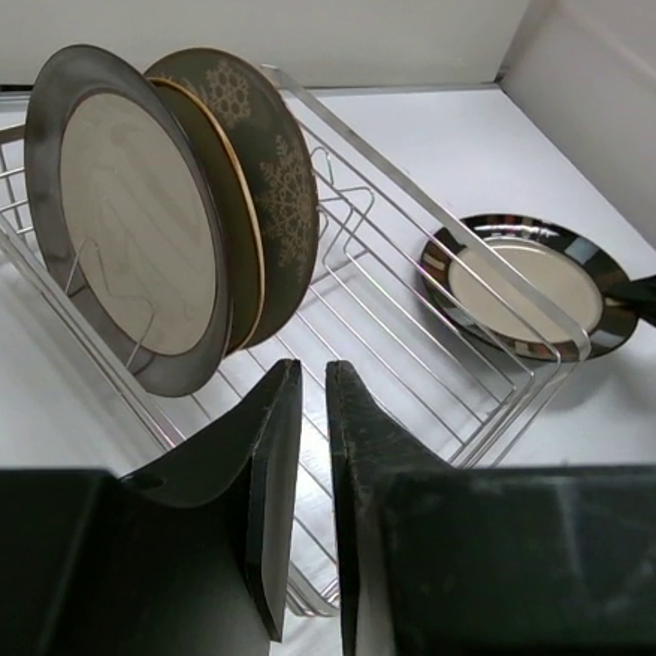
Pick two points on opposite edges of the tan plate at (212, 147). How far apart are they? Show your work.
True span ≈ 14.5 cm
Edges: (186, 90), (256, 328)
Apparent span = √((256 - 186)² + (328 - 90)²) = 248 px
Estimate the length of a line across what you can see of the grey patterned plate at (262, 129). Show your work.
True span ≈ 17.3 cm
Edges: (203, 48), (300, 304)
Apparent span = √((300 - 203)² + (304 - 48)²) = 274 px
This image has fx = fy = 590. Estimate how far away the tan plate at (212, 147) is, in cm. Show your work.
Depth = focal length · true span / apparent span = 590 · 14.5 / 248 = 34.5 cm
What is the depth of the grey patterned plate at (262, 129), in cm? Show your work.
Depth = focal length · true span / apparent span = 590 · 17.3 / 274 = 37.3 cm
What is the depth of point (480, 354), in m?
0.552
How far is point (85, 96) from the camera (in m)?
0.349
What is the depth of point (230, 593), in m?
0.064
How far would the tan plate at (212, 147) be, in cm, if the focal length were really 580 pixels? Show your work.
Depth = focal length · true span / apparent span = 580 · 14.5 / 248 = 33.9 cm
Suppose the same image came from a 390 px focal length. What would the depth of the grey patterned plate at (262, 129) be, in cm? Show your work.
Depth = focal length · true span / apparent span = 390 · 17.3 / 274 = 24.6 cm
